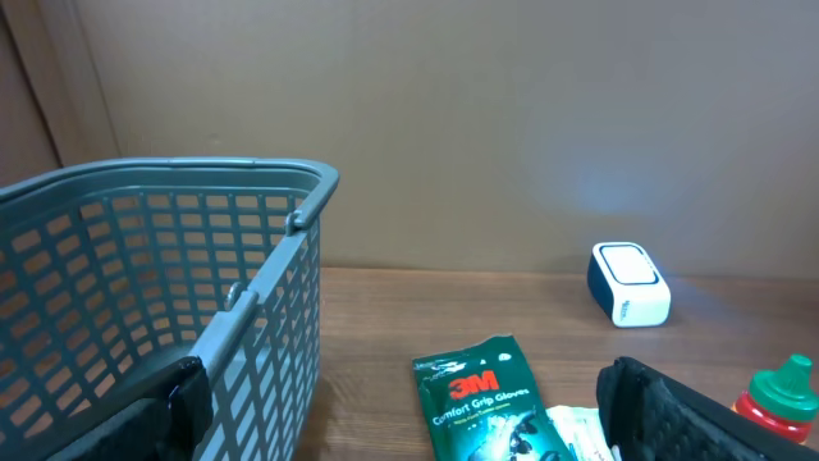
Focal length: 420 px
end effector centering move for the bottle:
0.283m right, then 0.186m down
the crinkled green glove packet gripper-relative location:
0.080m right, then 0.302m down, then 0.248m forward
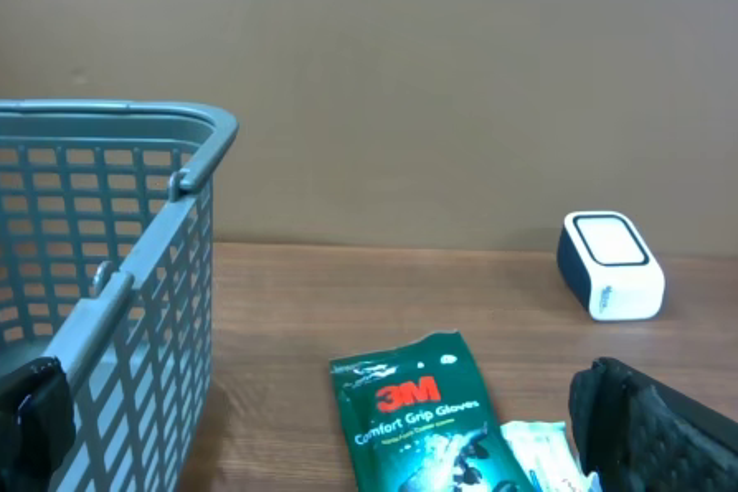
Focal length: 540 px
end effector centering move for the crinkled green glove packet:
0.078m right, then 0.303m down
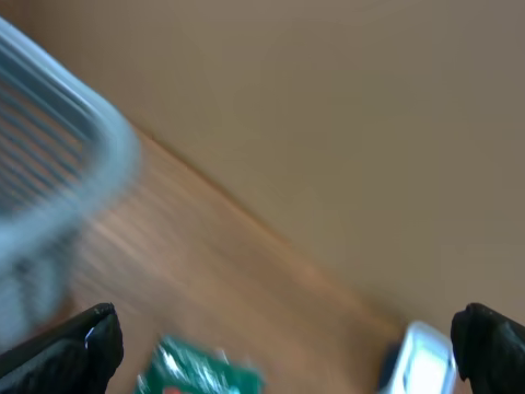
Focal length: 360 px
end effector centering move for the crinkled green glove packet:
0.138m left, then 0.324m down
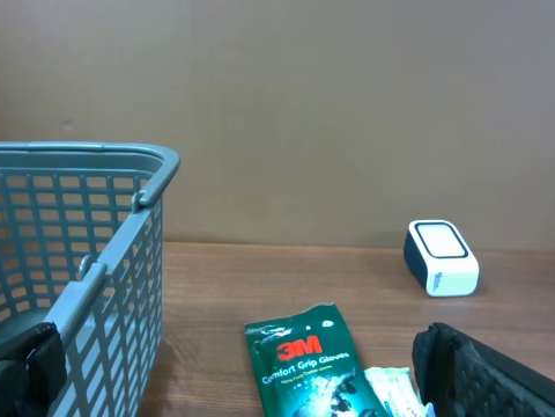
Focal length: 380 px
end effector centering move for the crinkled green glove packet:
0.077m right, then 0.302m down
